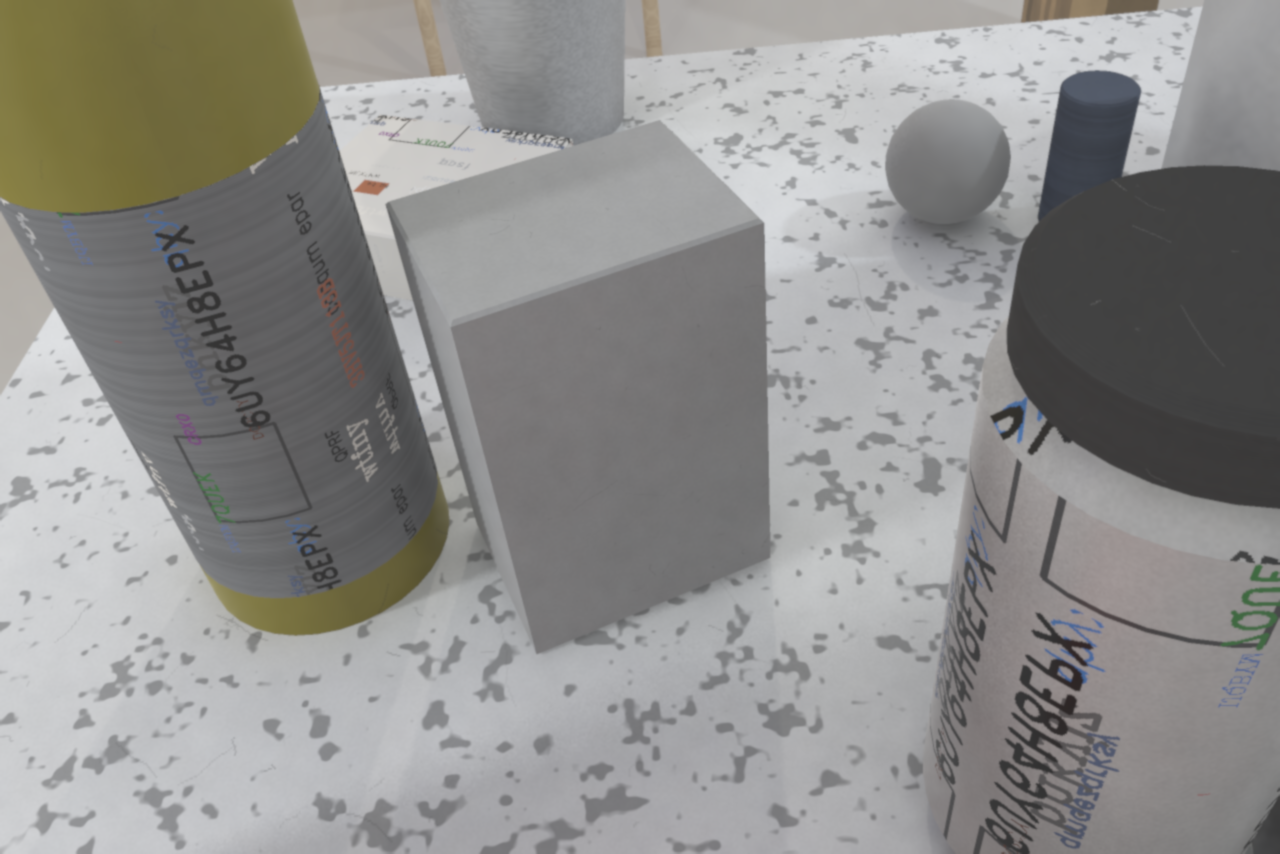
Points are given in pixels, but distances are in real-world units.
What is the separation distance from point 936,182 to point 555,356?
0.624 feet

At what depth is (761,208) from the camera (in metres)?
0.395

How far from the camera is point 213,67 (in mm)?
187

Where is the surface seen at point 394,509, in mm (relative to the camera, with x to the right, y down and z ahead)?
(-58, 20, 266)

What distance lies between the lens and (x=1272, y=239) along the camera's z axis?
0.143 metres

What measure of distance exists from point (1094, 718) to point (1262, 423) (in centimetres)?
5.8

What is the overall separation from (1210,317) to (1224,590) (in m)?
0.033

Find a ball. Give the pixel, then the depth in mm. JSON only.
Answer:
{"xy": [947, 161], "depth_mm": 350}

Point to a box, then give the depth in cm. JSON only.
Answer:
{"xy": [599, 371], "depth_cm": 21.8}

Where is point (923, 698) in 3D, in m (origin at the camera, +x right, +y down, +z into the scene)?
(0.062, 0.060, 0.247)

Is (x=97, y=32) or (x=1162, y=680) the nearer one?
(x=1162, y=680)

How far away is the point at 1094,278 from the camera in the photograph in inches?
5.55

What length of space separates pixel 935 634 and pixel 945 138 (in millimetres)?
167

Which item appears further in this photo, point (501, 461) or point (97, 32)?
point (501, 461)

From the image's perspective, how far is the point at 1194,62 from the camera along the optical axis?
320 millimetres

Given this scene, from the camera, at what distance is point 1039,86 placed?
44.0 centimetres

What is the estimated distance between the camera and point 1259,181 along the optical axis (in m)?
0.153

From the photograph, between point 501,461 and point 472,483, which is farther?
point 472,483

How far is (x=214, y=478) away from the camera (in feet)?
0.780
